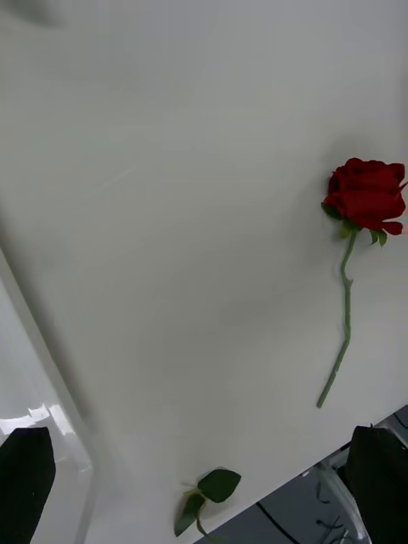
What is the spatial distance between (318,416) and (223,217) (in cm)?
28.7

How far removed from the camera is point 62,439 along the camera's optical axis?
0.293 m

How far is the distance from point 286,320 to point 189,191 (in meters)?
0.183

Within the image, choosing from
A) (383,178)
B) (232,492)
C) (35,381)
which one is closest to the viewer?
(35,381)

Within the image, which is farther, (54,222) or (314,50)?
(314,50)

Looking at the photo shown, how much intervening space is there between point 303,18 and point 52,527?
1.656 feet

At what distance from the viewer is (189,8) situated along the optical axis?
0.956ft

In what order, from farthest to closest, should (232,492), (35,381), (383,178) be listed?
1. (232,492)
2. (383,178)
3. (35,381)

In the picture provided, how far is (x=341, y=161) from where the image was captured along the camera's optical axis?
1.217ft

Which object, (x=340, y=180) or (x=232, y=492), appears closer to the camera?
(x=340, y=180)

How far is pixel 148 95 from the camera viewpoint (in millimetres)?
293

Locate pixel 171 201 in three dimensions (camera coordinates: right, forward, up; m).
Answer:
(-0.029, 0.315, 0.067)

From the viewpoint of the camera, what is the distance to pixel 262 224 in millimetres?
351

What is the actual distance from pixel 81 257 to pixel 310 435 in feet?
1.180

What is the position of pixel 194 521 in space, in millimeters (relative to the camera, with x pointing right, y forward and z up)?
(-9, 380, -288)

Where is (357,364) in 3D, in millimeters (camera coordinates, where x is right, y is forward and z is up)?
(203, 433, -121)

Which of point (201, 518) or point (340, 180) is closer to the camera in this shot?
point (340, 180)

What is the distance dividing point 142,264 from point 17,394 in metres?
0.158

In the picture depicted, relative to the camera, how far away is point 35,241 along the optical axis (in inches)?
11.15

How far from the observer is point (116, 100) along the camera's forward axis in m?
0.285

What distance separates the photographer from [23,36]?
25.6 centimetres

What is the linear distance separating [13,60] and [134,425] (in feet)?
1.129

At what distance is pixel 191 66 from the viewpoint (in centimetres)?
30.0
